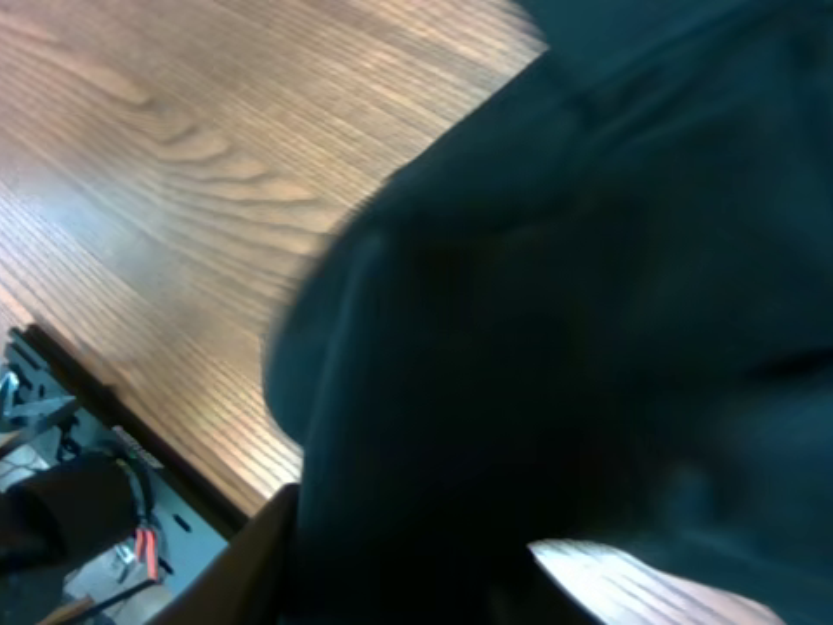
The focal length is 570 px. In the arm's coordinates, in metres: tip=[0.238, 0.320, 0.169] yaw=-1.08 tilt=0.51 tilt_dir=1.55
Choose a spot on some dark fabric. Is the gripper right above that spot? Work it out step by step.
Dark fabric: at (601, 355)
Spot straight below the gripper: (546, 329)
Error right in the image ≈ 0.022 m
Error up in the image ≈ -0.010 m
Image right, in the arm's axes = (cos(yaw), sin(yaw)) = (cos(-1.08), sin(-1.08)) = (0.471, -0.882)
Image up, in the arm's axes = (-sin(yaw), cos(yaw)) = (0.882, 0.471)
Move = error right × image right + error up × image up = 0.022 × (0.471, -0.882) + (-0.010) × (0.882, 0.471) = (0.002, -0.024) m
Target = tip + move = (0.238, 0.320) + (0.002, -0.024) = (0.240, 0.296) m
Length of the move = √(0.002² + (-0.024)²) = 0.024 m
Lined up (within 0.02 m)? 0.024 ≥ 0.02, so no
